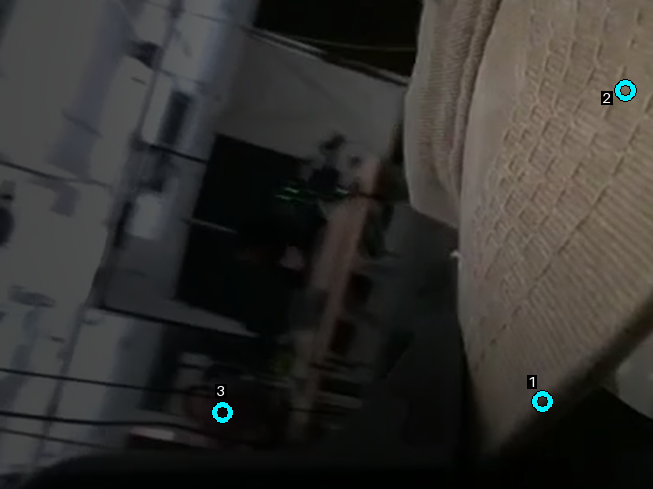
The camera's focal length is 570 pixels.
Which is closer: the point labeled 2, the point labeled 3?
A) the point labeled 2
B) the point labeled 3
A
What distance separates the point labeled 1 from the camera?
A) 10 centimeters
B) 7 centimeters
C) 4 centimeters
B
